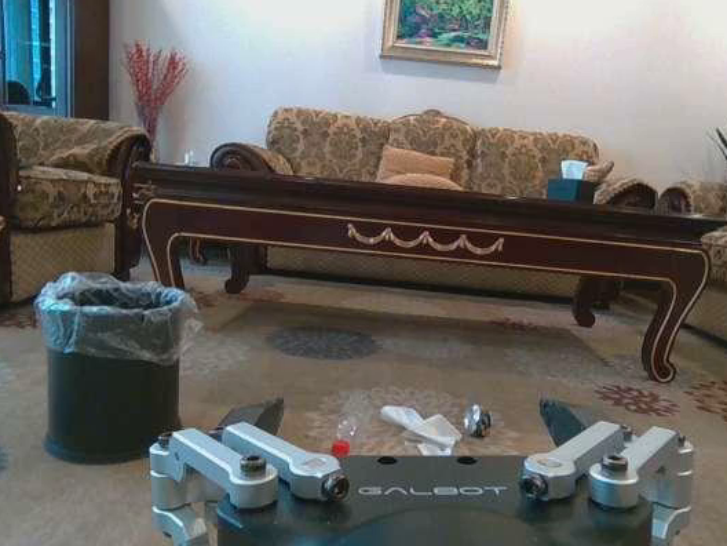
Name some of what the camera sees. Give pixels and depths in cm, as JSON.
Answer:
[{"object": "bin", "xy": [112, 366], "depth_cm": 89.6}, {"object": "trash", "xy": [428, 428], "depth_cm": 110.1}]

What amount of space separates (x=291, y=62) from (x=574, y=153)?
6.323 feet

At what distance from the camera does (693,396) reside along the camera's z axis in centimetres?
148.7

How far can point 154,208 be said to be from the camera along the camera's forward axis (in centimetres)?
159.5

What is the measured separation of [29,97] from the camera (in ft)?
11.520

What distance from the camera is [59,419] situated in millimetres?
920

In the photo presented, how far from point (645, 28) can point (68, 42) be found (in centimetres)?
361.4

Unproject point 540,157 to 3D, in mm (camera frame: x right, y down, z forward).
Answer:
(1086, -706, 3280)

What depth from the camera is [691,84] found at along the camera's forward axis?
136.38 inches

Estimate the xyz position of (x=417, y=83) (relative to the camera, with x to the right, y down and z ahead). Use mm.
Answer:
(363, -1259, 3601)

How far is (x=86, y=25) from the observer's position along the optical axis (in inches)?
135.38

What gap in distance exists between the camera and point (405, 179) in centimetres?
284.1

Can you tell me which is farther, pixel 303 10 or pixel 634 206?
pixel 303 10

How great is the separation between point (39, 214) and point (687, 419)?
1.981 m

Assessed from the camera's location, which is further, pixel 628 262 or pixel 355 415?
pixel 628 262

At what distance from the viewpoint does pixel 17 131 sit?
90.09 inches

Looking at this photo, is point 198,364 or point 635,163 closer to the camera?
point 198,364

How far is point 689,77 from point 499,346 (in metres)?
2.773
